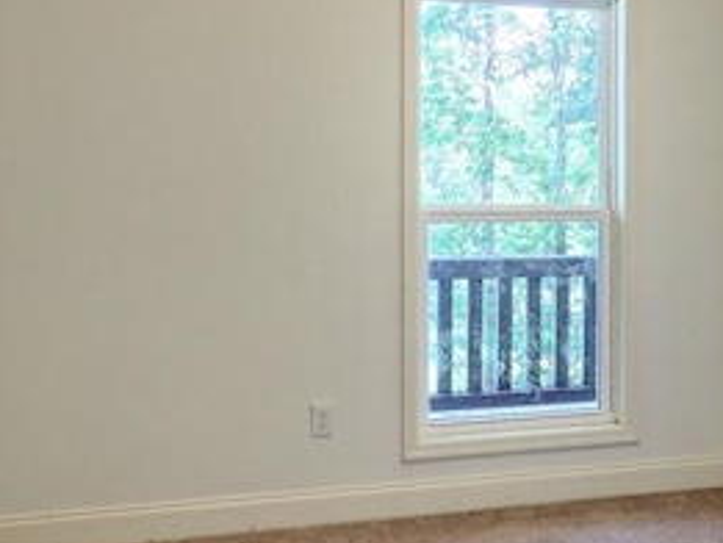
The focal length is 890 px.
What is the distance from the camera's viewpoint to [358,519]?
3109mm

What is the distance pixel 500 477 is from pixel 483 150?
1.18 meters

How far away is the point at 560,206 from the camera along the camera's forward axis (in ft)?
10.6

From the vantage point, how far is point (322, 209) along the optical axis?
9.94ft

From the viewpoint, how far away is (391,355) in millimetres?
3108

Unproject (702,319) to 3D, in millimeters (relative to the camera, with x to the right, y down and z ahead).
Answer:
(1310, 185, 3263)

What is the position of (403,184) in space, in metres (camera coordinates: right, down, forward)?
(0.15, -0.31, 3.05)

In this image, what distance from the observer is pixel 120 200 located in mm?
2943

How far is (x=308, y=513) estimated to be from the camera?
3.09 m

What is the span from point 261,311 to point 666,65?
172 centimetres

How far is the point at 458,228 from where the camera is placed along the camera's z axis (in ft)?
10.4

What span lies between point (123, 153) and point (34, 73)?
1.16 feet

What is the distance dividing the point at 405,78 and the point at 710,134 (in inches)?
47.3

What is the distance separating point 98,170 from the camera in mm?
2925

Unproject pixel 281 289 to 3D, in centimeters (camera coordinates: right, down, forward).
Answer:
(-25, 5, 304)

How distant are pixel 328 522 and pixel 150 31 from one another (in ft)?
5.64

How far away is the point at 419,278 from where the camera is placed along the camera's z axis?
122 inches

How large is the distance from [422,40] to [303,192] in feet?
2.24
